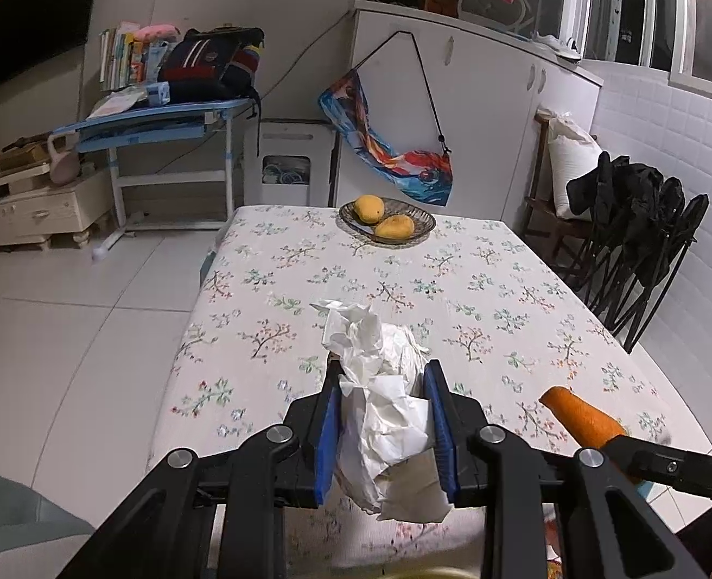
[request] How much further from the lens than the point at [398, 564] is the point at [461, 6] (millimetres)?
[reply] approximately 936 mm
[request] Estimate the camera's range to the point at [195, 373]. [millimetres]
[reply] approximately 249 mm
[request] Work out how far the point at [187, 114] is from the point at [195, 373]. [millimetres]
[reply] approximately 981 mm
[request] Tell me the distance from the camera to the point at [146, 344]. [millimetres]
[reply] approximately 806 mm
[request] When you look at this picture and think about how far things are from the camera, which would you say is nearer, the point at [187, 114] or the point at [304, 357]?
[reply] the point at [304, 357]
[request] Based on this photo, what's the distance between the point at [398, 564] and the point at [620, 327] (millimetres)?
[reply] approximately 1200 mm
